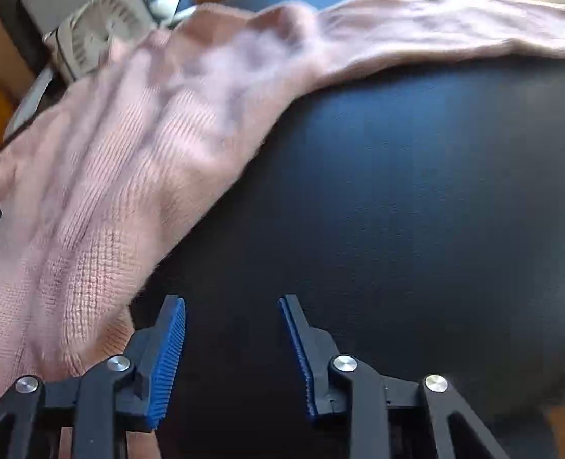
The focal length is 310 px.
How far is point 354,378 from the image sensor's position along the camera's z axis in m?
0.074

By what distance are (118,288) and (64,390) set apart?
85 mm

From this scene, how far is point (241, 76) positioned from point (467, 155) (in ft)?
0.585

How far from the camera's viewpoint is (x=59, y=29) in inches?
25.26

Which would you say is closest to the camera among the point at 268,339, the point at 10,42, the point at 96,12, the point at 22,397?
the point at 22,397

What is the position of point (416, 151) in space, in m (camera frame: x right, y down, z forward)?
(0.077, -0.042, 0.162)

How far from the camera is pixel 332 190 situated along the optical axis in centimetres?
16.7

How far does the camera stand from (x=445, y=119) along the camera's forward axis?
0.166 metres

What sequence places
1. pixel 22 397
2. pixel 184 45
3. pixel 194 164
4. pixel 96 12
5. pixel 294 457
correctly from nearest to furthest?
pixel 22 397 < pixel 294 457 < pixel 194 164 < pixel 184 45 < pixel 96 12

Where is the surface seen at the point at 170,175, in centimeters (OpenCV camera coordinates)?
(-6.1, -3.0, 16.2)

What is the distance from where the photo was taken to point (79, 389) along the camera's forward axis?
0.191ft

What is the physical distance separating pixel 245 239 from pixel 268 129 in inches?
3.08

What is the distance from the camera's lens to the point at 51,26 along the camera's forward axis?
670 mm

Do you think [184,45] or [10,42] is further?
[10,42]

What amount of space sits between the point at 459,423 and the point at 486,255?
0.091 m

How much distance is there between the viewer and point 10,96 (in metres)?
0.989

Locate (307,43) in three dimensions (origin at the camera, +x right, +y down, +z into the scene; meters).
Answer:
(0.026, -0.150, 0.223)

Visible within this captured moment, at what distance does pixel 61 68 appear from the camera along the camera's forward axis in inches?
27.73

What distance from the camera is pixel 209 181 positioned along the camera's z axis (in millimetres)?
172

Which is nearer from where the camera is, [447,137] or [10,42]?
[447,137]

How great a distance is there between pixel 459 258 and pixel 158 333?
0.425 ft

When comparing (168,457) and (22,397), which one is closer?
(22,397)

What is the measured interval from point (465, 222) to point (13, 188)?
459 mm
